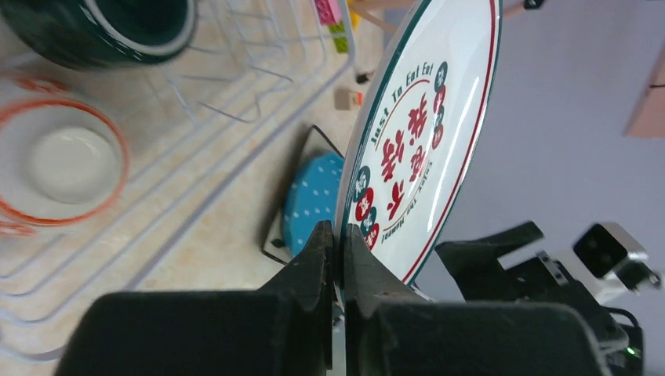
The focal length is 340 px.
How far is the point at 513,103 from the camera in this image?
70.2 cm

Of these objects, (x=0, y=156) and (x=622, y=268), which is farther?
(x=622, y=268)

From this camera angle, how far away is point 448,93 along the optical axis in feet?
0.68

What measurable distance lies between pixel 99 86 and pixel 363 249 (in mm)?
294

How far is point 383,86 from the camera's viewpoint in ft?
0.40

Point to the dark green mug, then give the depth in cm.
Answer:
(102, 30), 18.5 cm

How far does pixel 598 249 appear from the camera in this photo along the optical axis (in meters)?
0.31

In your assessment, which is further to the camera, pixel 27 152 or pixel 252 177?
pixel 252 177

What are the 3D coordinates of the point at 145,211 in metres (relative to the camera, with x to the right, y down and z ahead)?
(-0.192, 0.024, 0.335)

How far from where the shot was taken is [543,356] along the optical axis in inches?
1.18

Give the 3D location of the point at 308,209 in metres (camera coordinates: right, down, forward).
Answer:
(-0.045, 0.033, 0.521)

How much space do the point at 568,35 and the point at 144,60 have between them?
0.71m

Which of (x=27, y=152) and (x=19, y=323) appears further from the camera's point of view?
(x=19, y=323)

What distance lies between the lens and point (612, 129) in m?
0.63

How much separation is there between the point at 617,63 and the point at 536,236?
472mm

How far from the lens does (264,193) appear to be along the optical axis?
48.2 centimetres

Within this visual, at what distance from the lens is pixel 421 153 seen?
0.720 feet

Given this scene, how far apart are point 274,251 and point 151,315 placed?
0.47 metres
